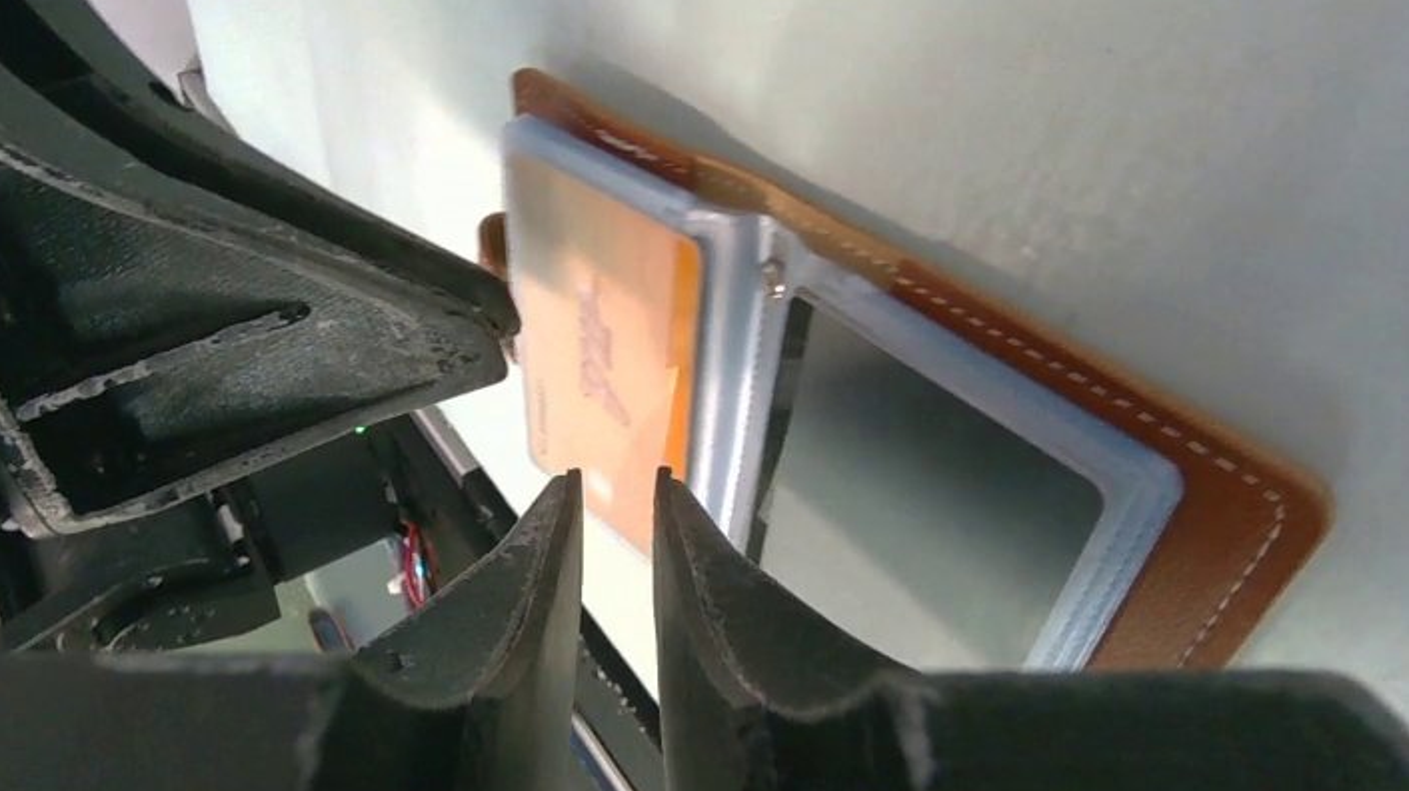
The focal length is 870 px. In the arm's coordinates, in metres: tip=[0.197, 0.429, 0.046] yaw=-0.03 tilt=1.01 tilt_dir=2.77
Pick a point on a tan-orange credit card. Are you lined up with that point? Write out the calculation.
Tan-orange credit card: pixel (602, 264)
Where the gripper would land if lowered vertically: (720, 445)
Gap right in the image ≈ -0.035 m
Gap up in the image ≈ 0.024 m
Image right, in the arm's axes = (cos(yaw), sin(yaw)) = (cos(-0.03), sin(-0.03)) = (1.000, -0.030)
Image up, in the arm's axes = (-sin(yaw), cos(yaw)) = (0.030, 1.000)
Move = gap right × image right + gap up × image up = -0.035 × (1.000, -0.030) + 0.024 × (0.030, 1.000) = (-0.034, 0.025) m
New position = tip + move = (0.197, 0.429) + (-0.034, 0.025) = (0.163, 0.454) m
Distance to move = √((-0.034)² + 0.025²) = 0.042 m
Lined up (within 0.02 m)? 0.042 ≥ 0.02, so no
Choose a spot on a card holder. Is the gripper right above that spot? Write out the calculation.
Card holder: pixel (1238, 532)
Where the gripper would land if lowered vertically: (720, 445)
Gap right in the image ≈ 0.075 m
Gap up in the image ≈ 0.032 m (as if seen from straight overhead; perspective puts the point's pixel below the landing spot)
Image right, in the arm's axes = (cos(yaw), sin(yaw)) = (cos(-0.03), sin(-0.03)) = (1.000, -0.030)
Image up, in the arm's axes = (-sin(yaw), cos(yaw)) = (0.030, 1.000)
Move = gap right × image right + gap up × image up = 0.075 × (1.000, -0.030) + 0.032 × (0.030, 1.000) = (0.076, 0.030) m
New position = tip + move = (0.197, 0.429) + (0.076, 0.030) = (0.273, 0.459) m
Distance to move = √(0.076² + 0.030²) = 0.082 m
Lined up (within 0.02 m)? 0.082 ≥ 0.02, so no
